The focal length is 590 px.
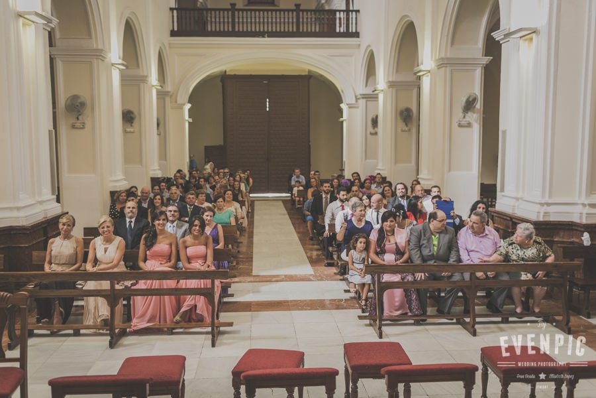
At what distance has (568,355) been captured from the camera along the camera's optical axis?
493 cm

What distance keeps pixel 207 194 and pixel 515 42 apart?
651cm

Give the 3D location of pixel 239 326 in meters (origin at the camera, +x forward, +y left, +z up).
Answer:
(5.84, 0.58, -1.27)

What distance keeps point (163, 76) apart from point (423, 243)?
12686 mm

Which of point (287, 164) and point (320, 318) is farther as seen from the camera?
point (287, 164)

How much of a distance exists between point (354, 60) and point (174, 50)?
5428 mm

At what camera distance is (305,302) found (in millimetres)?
6703

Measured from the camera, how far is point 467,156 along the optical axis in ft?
34.0

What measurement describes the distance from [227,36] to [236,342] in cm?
1376

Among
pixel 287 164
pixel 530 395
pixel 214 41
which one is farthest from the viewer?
pixel 287 164

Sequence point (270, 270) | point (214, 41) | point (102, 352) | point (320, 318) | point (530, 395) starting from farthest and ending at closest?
point (214, 41)
point (270, 270)
point (320, 318)
point (102, 352)
point (530, 395)

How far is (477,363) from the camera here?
477 cm

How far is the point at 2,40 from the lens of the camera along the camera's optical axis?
6.11 m

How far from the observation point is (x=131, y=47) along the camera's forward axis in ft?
42.4

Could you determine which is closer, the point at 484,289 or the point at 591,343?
the point at 591,343

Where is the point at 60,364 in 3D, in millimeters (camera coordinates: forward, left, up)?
(4848, 1967, -1369)

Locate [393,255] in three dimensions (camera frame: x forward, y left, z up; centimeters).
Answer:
(630, -103, -61)

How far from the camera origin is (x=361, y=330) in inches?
224

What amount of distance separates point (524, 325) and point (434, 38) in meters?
6.18

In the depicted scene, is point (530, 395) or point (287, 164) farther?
point (287, 164)

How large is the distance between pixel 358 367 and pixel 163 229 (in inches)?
125

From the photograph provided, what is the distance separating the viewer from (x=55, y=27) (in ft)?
29.8

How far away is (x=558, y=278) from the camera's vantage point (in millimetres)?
5586
